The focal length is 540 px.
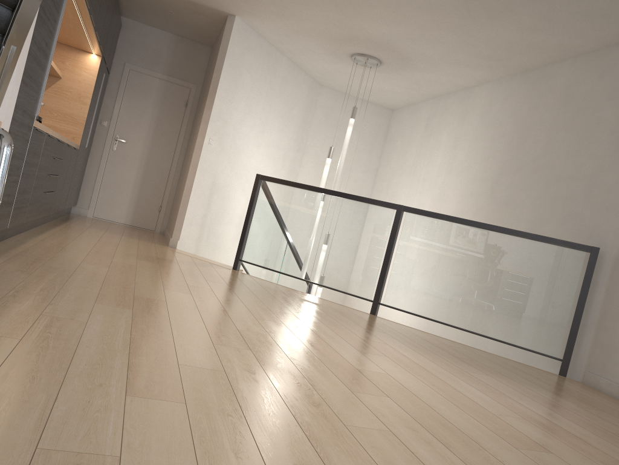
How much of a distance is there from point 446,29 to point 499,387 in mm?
3370

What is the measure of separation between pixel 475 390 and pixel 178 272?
249 centimetres

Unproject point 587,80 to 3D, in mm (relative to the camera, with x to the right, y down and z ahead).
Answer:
(2408, -1318, 4648)

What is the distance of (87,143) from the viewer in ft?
21.6

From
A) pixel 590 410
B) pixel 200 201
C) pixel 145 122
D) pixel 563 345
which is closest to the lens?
pixel 590 410

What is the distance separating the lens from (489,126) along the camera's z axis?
5.84 meters

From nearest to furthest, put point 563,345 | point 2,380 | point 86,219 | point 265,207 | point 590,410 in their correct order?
point 2,380
point 590,410
point 563,345
point 265,207
point 86,219

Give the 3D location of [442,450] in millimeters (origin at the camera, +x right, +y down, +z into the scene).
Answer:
(447, 734, 1806)

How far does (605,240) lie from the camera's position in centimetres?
408

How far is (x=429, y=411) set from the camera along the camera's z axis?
7.31 feet

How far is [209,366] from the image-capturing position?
6.82ft

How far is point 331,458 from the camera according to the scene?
1522 millimetres

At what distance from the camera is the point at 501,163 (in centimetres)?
550

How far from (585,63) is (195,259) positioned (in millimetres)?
4075

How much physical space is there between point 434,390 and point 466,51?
3897 millimetres

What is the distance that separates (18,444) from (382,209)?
3.93m

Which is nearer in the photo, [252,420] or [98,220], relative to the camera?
[252,420]

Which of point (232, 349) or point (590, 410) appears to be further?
point (590, 410)

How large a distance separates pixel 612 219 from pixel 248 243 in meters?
3.22

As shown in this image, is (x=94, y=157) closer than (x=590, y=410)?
No

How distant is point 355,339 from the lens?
339 cm

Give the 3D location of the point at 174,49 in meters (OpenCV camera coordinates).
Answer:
(-1.86, -2.51, 7.36)

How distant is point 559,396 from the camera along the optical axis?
128 inches
